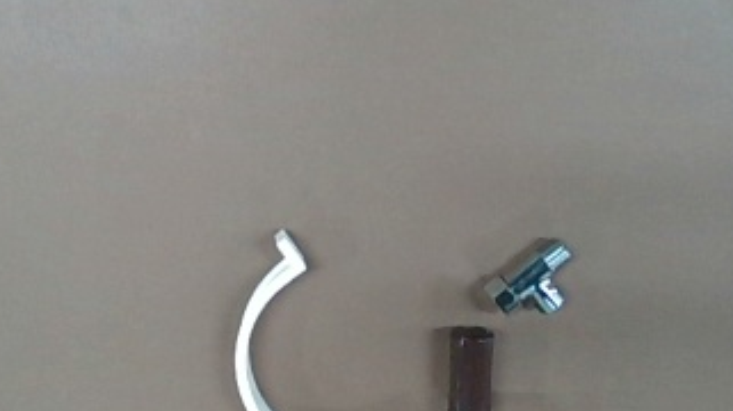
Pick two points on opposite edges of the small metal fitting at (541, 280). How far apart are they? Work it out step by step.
Physical size ≈ 5.8 cm
Edge pixels: (502, 311), (572, 256)
Apparent size = √((572 - 502)² + (311 - 256)²) = 89 px
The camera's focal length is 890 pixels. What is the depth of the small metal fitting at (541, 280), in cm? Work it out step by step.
Distance = focal length × physical size / apparent size = 890 × 5.8 / 89 = 58.0 cm
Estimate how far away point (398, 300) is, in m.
0.608
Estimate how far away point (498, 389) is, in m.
0.617
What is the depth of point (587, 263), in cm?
60.0
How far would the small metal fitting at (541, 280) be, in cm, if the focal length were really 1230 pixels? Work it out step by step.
Distance = focal length × physical size / apparent size = 1230 × 5.8 / 89 = 80.2 cm
